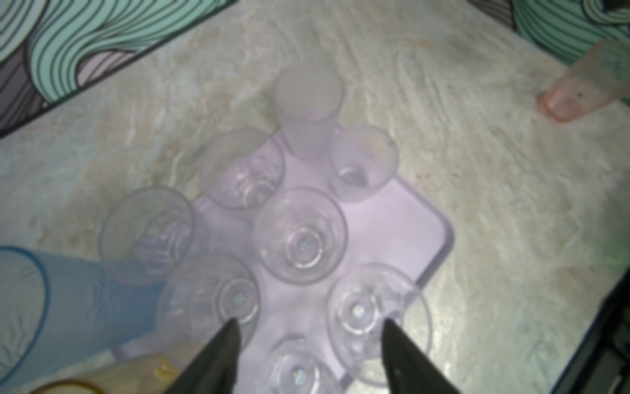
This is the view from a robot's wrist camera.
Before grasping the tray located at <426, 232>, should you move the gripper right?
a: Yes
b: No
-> a
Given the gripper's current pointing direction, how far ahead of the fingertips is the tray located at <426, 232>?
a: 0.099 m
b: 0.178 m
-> b
